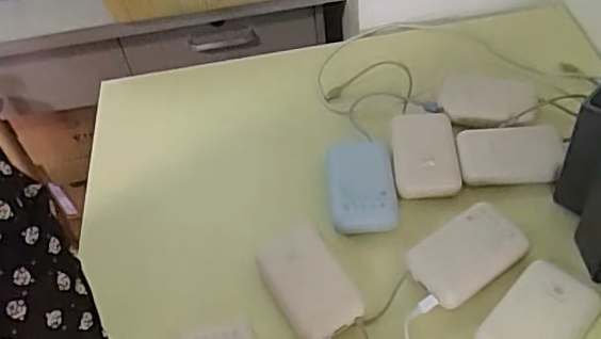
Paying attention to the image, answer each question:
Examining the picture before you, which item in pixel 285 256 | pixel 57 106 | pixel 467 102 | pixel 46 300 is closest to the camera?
pixel 46 300

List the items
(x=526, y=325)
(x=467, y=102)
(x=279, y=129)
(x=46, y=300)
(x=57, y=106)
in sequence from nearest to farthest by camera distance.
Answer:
(x=46, y=300) < (x=526, y=325) < (x=467, y=102) < (x=279, y=129) < (x=57, y=106)

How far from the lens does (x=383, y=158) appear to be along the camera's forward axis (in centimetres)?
61.3

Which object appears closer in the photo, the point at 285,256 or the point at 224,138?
the point at 285,256

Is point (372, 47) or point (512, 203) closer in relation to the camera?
point (512, 203)

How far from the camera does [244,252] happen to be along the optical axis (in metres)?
0.703

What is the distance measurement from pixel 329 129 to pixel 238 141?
11.4 cm

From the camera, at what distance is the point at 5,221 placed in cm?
28.9

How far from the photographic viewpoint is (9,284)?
11.68 inches

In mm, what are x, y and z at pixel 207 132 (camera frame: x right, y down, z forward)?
(-115, -45, 776)

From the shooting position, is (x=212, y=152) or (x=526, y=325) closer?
(x=526, y=325)

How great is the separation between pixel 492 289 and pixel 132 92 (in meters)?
0.497

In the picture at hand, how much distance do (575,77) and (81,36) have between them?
0.680 m

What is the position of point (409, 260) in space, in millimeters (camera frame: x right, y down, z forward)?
(96, 80, 555)

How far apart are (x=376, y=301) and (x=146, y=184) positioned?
36.1 cm

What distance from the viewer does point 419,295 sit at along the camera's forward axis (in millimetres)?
539

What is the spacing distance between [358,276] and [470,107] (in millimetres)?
234

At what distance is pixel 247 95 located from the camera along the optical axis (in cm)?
77.4

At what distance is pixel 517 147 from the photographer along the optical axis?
62.1 centimetres

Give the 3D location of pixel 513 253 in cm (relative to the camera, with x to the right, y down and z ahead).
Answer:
(18.5, 7.3, 54.8)

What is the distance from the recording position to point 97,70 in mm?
993

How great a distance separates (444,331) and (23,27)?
77.8 cm

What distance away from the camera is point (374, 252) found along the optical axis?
576mm
